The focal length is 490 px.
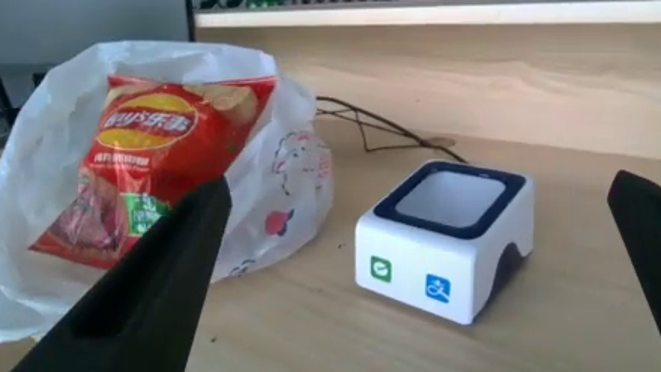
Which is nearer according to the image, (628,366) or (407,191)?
(628,366)

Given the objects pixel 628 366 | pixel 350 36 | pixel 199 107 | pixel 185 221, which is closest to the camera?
pixel 185 221

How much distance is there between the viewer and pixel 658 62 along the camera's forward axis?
500 millimetres

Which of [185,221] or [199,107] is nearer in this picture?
[185,221]

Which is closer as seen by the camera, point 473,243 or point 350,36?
point 473,243

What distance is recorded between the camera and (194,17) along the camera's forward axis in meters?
0.777

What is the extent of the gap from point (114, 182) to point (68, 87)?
154 mm

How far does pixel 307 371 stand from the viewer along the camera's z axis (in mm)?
307

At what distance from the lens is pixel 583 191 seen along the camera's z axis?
492 mm

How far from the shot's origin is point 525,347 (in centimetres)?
29.8

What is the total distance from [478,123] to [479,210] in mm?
343

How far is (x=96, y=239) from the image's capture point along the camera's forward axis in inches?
16.53

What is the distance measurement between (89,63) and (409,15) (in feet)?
1.078

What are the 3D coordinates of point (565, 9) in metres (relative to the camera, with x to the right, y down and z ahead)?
(0.208, -0.157, 0.421)

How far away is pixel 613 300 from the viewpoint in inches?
12.90

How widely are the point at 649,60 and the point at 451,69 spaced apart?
238mm

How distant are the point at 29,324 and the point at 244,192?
0.170 metres

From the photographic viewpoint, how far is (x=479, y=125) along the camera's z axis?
0.658 m

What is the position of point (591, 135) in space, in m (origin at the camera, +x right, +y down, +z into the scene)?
(0.319, -0.062, 0.573)

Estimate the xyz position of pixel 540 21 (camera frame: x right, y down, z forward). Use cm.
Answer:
(19.2, -15.0, 43.6)

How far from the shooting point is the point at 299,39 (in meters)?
0.781

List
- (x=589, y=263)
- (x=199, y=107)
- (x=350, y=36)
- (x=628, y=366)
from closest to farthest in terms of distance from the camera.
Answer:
(x=628, y=366) → (x=589, y=263) → (x=199, y=107) → (x=350, y=36)

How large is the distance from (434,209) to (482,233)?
0.052m
